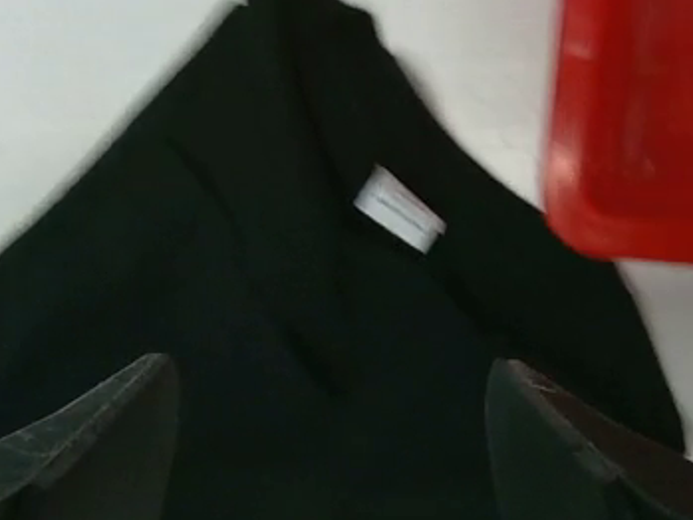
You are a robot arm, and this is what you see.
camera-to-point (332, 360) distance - 33.9 centimeters.
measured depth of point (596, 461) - 9.1 centimeters.
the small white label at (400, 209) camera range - 32.7 centimeters.
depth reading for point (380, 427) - 33.5 centimeters.
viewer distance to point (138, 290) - 36.3 centimeters.
